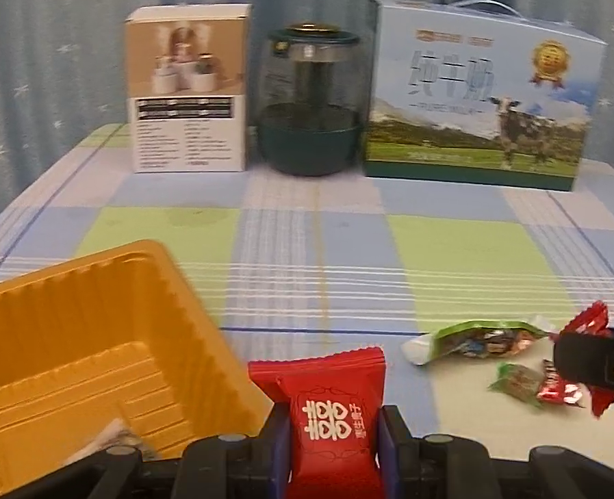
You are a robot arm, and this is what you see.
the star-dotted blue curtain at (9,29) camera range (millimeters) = 698
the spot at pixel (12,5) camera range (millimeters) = 675
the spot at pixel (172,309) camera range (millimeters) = 304
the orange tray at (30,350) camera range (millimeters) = 314
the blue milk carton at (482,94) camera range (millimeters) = 539
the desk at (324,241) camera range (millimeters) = 473
